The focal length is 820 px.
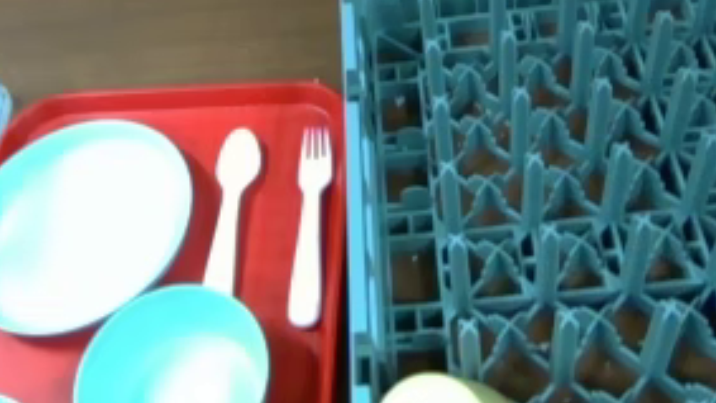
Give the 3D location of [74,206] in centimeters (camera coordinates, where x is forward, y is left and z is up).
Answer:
(63.8, 22.1, -0.3)

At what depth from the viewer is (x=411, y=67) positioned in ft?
2.149

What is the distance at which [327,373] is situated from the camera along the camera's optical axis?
52.5cm

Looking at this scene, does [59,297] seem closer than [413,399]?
No

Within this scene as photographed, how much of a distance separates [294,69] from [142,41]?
157mm

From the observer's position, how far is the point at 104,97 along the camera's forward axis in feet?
2.251

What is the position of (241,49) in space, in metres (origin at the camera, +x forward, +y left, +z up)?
(0.719, 0.104, 0.135)

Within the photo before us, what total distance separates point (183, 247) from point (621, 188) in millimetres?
308

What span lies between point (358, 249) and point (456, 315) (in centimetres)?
9.8

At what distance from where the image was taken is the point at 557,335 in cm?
47.9

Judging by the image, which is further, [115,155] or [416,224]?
[115,155]

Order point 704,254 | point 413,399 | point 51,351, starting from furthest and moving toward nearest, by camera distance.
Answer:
point 51,351 > point 704,254 > point 413,399

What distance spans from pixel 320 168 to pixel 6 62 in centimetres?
35.0

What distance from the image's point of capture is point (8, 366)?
573mm

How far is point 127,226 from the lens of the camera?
617 millimetres

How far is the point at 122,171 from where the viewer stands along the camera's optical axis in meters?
0.647

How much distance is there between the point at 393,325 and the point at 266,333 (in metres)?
0.089

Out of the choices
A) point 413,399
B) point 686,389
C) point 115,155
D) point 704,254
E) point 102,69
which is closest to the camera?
point 413,399

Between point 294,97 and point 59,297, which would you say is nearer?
point 59,297

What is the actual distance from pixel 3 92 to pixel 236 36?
0.686 feet

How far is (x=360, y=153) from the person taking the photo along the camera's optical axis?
51.4 cm

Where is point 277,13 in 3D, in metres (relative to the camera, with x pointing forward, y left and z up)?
(0.738, 0.074, 0.172)

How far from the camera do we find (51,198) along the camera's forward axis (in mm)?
644
